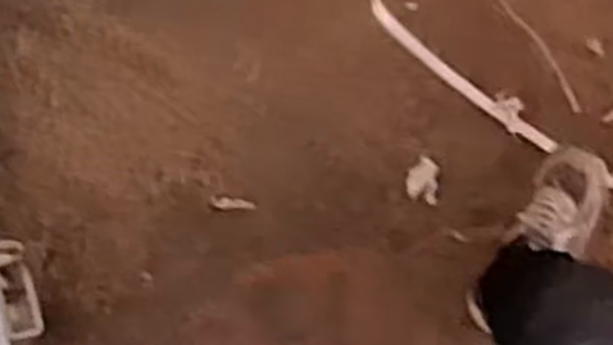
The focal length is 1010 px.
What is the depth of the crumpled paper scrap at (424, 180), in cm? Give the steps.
Endpoints: (427, 156), (427, 205)
Actual span ≈ 7.3 cm
Apparent span = 205 - 156 = 49 px
Distance = focal length · actual span / apparent span = 1010 · 7.3 / 49 = 150.5 cm
